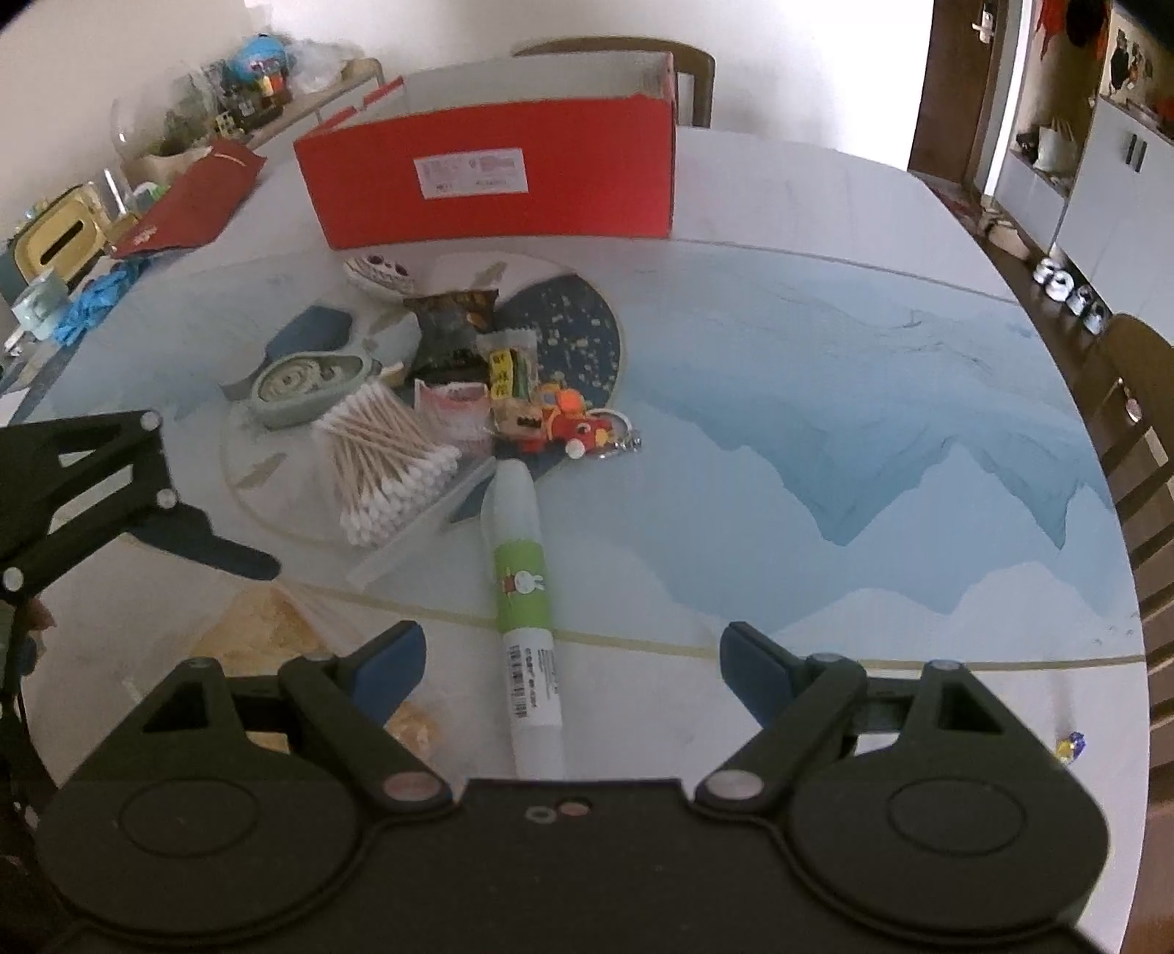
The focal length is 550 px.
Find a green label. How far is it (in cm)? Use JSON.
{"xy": [519, 564], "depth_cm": 19.8}
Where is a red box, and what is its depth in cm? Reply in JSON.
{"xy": [564, 144], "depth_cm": 30.0}
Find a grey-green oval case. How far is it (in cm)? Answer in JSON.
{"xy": [299, 385], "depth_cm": 27.4}
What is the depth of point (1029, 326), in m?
0.292
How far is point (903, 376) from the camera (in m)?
0.265
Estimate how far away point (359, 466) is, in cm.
23.0
